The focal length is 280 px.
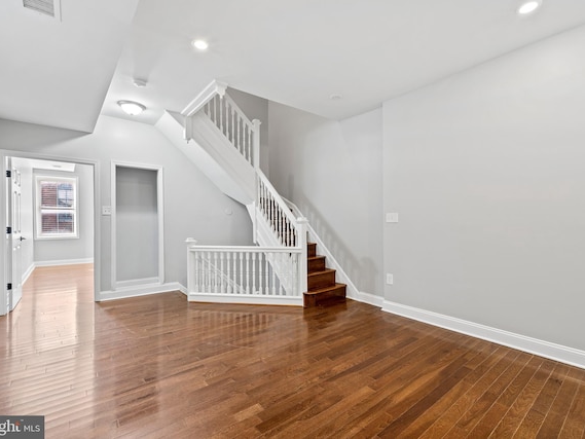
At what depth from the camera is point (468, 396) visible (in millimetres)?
1862

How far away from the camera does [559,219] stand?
7.55 ft

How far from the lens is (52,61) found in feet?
7.72

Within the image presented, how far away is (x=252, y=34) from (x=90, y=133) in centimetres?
328

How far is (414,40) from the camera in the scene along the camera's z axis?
2.38m

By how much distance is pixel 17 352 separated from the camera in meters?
2.63

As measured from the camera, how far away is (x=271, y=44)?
2465 millimetres

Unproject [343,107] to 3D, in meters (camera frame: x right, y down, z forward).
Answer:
(0.72, -1.56, 3.84)

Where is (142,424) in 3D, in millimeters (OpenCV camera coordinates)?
(-877, 1201, 1666)

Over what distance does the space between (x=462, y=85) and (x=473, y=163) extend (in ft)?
2.78

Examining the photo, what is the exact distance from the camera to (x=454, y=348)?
101 inches

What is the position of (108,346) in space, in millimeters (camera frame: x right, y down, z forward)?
(-1746, 1214, 2715)

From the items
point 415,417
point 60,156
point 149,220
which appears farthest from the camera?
point 149,220

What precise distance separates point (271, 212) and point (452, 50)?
305 centimetres

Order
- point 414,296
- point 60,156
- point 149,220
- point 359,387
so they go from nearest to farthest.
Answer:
point 359,387, point 414,296, point 60,156, point 149,220

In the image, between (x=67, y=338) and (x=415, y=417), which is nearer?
(x=415, y=417)

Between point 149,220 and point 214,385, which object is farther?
point 149,220

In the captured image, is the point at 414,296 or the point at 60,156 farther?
the point at 60,156

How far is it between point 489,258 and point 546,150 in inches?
42.7

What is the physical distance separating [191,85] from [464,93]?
3.01 m

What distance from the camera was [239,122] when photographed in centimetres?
456

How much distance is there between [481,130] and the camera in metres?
2.75

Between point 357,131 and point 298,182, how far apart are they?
1.55m
